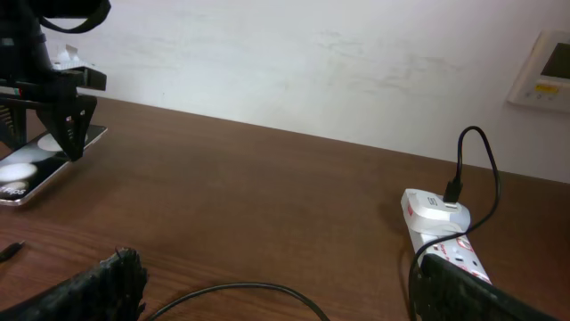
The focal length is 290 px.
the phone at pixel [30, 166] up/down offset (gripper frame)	down by 3 in
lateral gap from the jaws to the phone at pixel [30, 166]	left by 11 in
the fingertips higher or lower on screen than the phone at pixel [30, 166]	lower
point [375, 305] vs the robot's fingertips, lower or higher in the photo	lower
